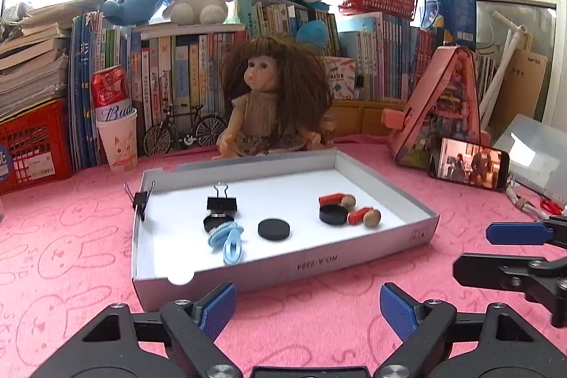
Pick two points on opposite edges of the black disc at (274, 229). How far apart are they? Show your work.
True span ≈ 3.3 cm
Edge pixels: (258, 229), (290, 229)
Span in pixels = 290 − 258 = 32 px
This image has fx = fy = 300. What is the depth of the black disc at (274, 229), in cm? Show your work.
Distance = focal length × true span ÷ span in pixels = 300 × 3.3 ÷ 32 = 30.9 cm
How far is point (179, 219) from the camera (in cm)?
31.4
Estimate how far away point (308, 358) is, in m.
0.183
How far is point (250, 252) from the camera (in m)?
0.275
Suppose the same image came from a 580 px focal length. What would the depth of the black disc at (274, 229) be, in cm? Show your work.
Distance = focal length × true span ÷ span in pixels = 580 × 3.3 ÷ 32 = 59.8 cm
